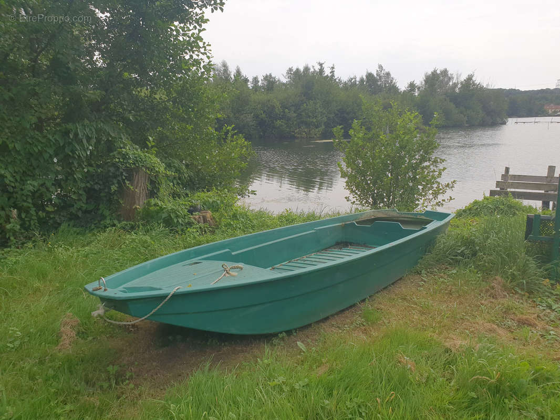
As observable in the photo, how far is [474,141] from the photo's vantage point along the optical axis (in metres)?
34.6

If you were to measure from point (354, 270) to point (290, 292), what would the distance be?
897 millimetres

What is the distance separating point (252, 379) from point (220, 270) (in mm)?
1159

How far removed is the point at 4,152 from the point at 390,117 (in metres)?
7.21

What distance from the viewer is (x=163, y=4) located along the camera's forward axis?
19.9 feet

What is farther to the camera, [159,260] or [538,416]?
[159,260]

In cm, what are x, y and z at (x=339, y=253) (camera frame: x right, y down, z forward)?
(83, 61, 534)

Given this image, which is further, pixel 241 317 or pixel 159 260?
pixel 159 260

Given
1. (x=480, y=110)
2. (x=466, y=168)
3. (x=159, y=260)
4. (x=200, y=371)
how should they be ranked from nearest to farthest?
(x=200, y=371), (x=159, y=260), (x=466, y=168), (x=480, y=110)

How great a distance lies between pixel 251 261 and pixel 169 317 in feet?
5.38

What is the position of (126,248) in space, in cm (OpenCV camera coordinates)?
(-209, 52, 521)

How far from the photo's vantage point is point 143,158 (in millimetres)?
6352

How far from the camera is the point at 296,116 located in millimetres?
47781

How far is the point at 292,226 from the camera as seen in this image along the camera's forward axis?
17.1 ft

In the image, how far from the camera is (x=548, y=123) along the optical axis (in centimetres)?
6166

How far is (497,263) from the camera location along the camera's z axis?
4.86 meters

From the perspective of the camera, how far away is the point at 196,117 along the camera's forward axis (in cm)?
762

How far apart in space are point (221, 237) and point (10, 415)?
3.84m

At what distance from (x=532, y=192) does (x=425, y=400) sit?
932cm

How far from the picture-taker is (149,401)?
99.8 inches

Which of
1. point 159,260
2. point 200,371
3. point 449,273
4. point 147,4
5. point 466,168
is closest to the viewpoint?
point 200,371

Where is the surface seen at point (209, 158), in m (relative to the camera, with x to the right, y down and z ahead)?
(-1.50, -1.09, 8.14)
